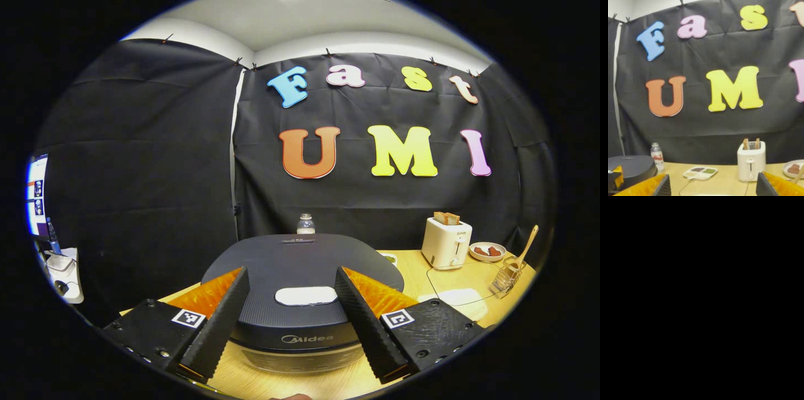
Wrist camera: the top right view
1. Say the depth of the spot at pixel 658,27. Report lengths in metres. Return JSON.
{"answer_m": 1.35}
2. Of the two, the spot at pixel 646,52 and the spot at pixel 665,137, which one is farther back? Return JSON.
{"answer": "spot at pixel 646,52"}
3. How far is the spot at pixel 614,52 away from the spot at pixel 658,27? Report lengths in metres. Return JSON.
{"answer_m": 0.50}
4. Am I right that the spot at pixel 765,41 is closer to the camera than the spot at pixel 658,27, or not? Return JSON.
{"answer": true}
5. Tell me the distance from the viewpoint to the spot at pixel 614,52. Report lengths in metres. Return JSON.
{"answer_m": 1.43}
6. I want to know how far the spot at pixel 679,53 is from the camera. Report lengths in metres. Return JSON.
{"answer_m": 1.25}
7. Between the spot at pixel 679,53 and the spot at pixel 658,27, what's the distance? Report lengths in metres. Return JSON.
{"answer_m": 0.40}
